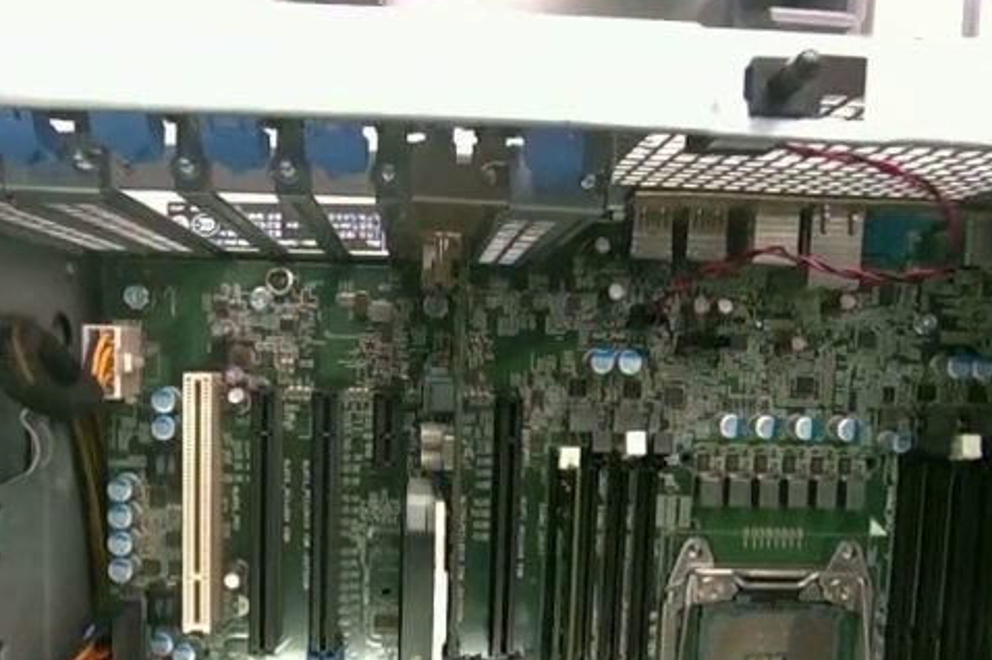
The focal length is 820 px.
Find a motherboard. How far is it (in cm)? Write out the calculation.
Pixel: (588, 470)
Endpoints: (108, 499), (894, 521)
Span in the image = sqrt((894 - 108)^2 + (521 - 499)^2) = 786 px
True span ≈ 27.2 cm
Depth = focal length * true span / span in the image = 820 * 27.2 / 786 = 28.4 cm
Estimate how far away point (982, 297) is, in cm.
28.4
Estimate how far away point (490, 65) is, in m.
0.125
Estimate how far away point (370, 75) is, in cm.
12.4
